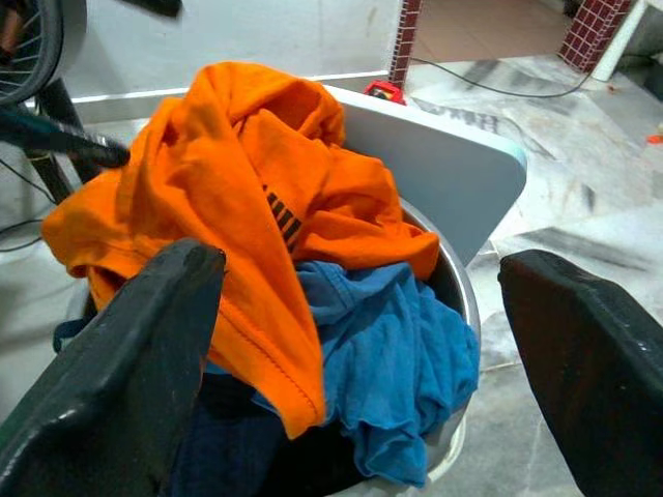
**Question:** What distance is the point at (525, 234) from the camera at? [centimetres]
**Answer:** 114.5

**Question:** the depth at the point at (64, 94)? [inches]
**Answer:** 23.2

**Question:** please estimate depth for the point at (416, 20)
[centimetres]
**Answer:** 134.1

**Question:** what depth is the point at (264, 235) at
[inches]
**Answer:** 9.2

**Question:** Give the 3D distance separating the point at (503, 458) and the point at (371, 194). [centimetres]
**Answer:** 71.8

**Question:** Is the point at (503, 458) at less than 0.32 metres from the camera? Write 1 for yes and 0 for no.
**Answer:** 0

